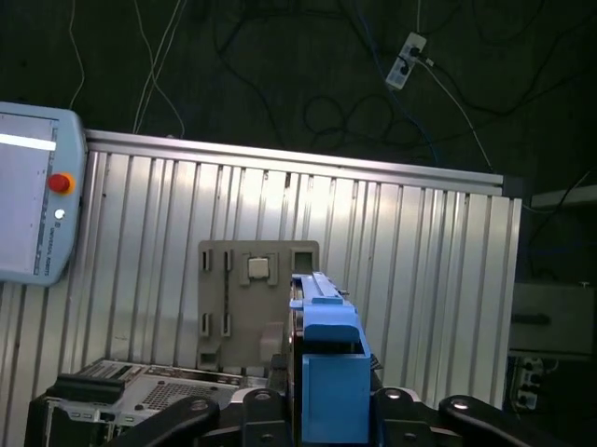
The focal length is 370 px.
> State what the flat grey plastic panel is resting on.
The grey plastic panel is on the ribbed metal table.
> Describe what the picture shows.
A gripper holds a blue object above a ribbed metal surface with a grey plastic panel, a computer-like metal case and a handheld controller, with cables on the dark floor beyond.
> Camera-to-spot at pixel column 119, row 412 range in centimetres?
Approximately 46.6 cm.
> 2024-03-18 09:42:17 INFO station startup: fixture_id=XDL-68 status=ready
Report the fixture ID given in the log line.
The fixture ID is XDL-68.
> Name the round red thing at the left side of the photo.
A red push button
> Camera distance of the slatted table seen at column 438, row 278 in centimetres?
Approximately 64.8 cm.
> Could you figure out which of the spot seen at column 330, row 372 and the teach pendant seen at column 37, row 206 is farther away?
The teach pendant.
